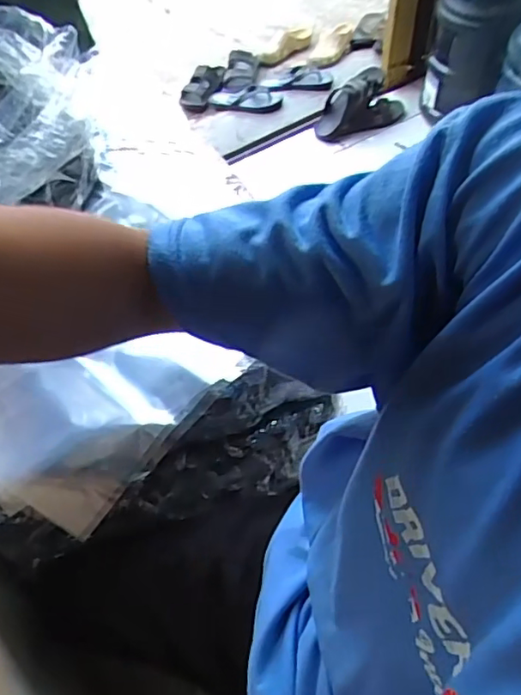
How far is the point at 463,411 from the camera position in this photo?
231 mm

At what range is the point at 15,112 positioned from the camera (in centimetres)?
68.8

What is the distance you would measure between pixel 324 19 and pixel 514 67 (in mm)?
980

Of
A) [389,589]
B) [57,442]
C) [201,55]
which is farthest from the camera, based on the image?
[201,55]

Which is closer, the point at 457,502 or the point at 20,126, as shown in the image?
the point at 457,502

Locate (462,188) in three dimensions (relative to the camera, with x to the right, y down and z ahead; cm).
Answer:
(8.2, -6.4, 23.2)

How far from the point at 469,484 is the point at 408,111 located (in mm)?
1855

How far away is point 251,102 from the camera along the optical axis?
78.10 inches

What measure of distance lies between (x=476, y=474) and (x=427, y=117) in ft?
6.095

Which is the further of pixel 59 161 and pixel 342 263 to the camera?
pixel 59 161

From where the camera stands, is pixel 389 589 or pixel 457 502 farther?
pixel 389 589

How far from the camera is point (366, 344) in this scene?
0.280m

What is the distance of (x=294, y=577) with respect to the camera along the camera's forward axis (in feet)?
1.504

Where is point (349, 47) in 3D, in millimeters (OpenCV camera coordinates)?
(318, -1066, 2045)

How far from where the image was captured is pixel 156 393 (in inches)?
23.99

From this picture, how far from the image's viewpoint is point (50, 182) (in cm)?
73.5

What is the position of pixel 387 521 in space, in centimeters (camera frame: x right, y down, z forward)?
(6.6, 9.1, 29.7)

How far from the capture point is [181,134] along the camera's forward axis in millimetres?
915

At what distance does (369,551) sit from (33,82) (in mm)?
705

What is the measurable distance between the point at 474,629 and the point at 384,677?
109 millimetres

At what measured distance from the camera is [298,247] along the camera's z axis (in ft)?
0.859

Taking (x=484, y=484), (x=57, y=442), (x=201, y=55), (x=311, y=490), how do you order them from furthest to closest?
1. (x=201, y=55)
2. (x=57, y=442)
3. (x=311, y=490)
4. (x=484, y=484)

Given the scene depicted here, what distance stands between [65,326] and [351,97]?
5.739 feet
